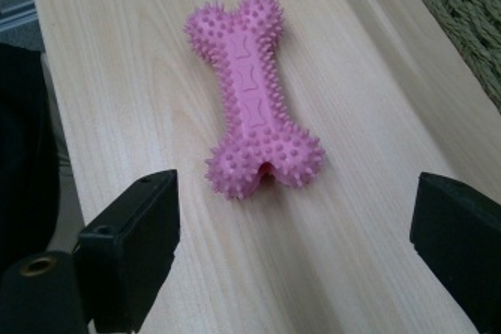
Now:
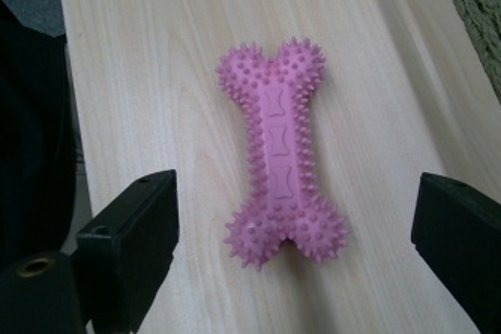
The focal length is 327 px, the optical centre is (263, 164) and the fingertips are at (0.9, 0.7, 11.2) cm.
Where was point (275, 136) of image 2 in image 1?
[244, 74]
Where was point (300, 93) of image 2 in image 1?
[263, 38]
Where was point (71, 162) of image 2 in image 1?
[53, 156]
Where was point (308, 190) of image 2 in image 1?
[279, 118]
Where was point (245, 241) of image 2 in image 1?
[224, 168]
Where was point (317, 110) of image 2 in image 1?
[282, 60]
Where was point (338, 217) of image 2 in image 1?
[310, 137]
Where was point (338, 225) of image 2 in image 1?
[311, 143]
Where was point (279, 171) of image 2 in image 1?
[251, 103]
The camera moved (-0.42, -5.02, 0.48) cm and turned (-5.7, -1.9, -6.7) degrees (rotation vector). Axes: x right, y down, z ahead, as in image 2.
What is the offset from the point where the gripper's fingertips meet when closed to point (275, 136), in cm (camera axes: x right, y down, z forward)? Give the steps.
Same point in image 1: (244, 74)
Lens distortion: small
Without the rotation = (244, 74) rotated by (5.7, 1.9, 6.7) degrees = (267, 37)
Disparity in y = 37 - 136 = -99 px
Pixels from centre = 37 - 164 = -127 px
Depth = (focal length · move down - pixels from centre · move ahead) / disparity = (327 · (-5.02) - (-127) · 0.48) / (-99) = (-1641.54 - (-60.96)) / (-99) = -1580.58 / (-99) = 16.0 cm
Right of the camera = (x - centre x) · depth / focal length = (275 - 263) · 16.0 / 327 = 0.6 cm
Down from the camera = (y - centre y) · depth / focal length = (136 - 164) · 16.0 / 327 = -1.4 cm
Offset = (right, down, depth) - fingertips = (0.6, -1.4, 16.0) - (0.9, 0.7, 11.2) = (-0.3, -2.1, 4.8) cm
If I closed now, would that point be between the fingertips? no
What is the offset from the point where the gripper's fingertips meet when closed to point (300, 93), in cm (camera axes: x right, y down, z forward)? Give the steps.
Same point in image 1: (263, 38)
Lens distortion: small
Without the rotation = (263, 38) rotated by (5.7, 1.9, 6.7) degrees = (291, 0)
Disparity in y = 0 - 93 = -93 px
Pixels from centre = 0 - 164 = -164 px
Depth = (focal length · move down - pixels from centre · move ahead) / disparity = (327 · (-5.02) - (-164) · 0.48) / (-93) = (-1641.54 - (-78.72)) / (-93) = -1562.82 / (-93) = 16.8 cm
Right of the camera = (x - centre x) · depth / focal length = (300 - 263) · 16.8 / 327 = 1.9 cm
Down from the camera = (y - centre y) · depth / focal length = (93 - 164) · 16.8 / 327 = -3.6 cm
Offset = (right, down, depth) - fingertips = (1.9, -3.6, 16.8) - (0.9, 0.7, 11.2) = (1.0, -4.3, 5.6) cm
If I closed now, would that point be between the fingertips? no
